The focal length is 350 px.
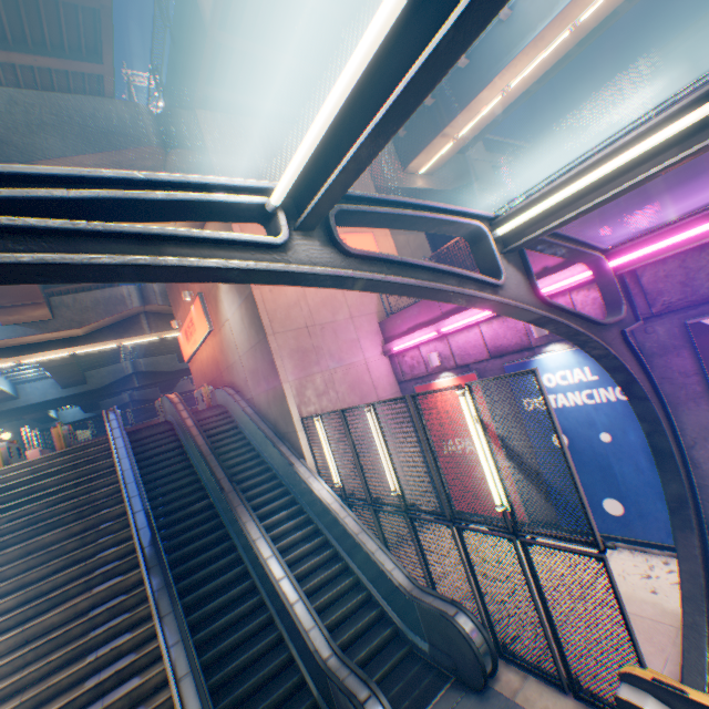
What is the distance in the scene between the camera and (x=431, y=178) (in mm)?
17562

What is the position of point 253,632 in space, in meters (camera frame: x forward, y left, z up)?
(7.17, 2.05, -5.61)

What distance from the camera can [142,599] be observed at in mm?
7316

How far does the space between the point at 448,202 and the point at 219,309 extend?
46.8 ft

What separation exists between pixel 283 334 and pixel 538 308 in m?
7.79

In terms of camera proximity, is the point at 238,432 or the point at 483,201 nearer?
the point at 238,432

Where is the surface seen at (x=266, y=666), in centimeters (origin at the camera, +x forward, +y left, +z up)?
(659, 164, -580)

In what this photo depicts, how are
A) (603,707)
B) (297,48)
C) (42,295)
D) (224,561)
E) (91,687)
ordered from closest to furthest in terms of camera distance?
1. (603,707)
2. (91,687)
3. (224,561)
4. (297,48)
5. (42,295)

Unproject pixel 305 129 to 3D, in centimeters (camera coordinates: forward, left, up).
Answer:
(1271, 177, 808)

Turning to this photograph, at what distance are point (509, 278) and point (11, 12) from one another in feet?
40.1

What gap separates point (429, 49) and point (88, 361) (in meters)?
42.9

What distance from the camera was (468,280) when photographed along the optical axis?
158 inches

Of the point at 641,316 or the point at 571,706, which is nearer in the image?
the point at 571,706

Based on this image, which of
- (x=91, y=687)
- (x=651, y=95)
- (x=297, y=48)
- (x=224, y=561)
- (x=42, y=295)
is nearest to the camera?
(x=91, y=687)

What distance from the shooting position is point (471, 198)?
65.7ft

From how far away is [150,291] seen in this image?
22.5 meters

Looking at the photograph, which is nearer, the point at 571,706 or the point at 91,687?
the point at 571,706

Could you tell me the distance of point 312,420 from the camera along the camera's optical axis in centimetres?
1082

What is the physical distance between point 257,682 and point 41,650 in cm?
395

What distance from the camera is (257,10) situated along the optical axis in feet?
31.3

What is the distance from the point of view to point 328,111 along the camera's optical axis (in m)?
1.96

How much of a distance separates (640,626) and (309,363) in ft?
30.2

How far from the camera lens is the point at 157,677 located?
6.12 meters
